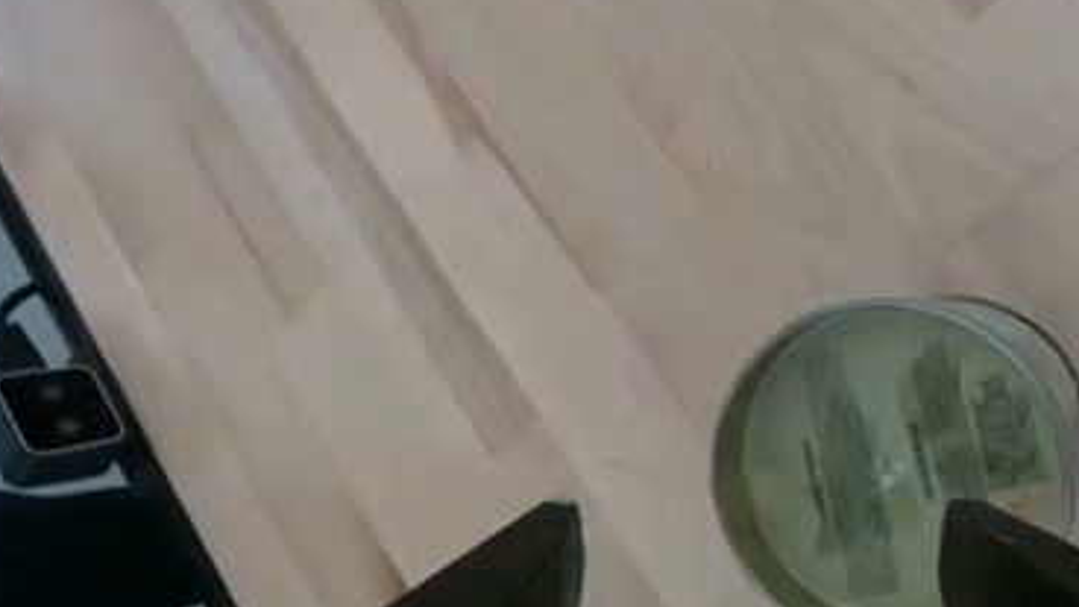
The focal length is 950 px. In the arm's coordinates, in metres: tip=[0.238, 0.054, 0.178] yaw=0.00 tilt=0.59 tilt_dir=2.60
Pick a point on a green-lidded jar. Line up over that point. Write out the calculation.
Green-lidded jar: at (901, 470)
Going straight down, the gripper lands at: (970, 432)
Error right in the picture ≈ -0.014 m
Error up in the picture ≈ -0.010 m
Picture right, in the arm's axes = (cos(yaw), sin(yaw)) = (cos(0.00), sin(0.00)) = (1.000, 0.000)
Picture up, in the arm's axes = (-sin(yaw), cos(yaw)) = (0.000, 1.000)
Move = error right × picture right + error up × picture up = -0.014 × (1.000, 0.000) + (-0.010) × (0.000, 1.000) = (-0.014, -0.010) m
Goal = tip + move = (0.238, 0.054) + (-0.014, -0.010) = (0.224, 0.044) m
Distance to move = √((-0.014)² + (-0.010)²) = 0.017 m
Lined up before the move (within 0.02 m)? 0.017 < 0.02, so yes
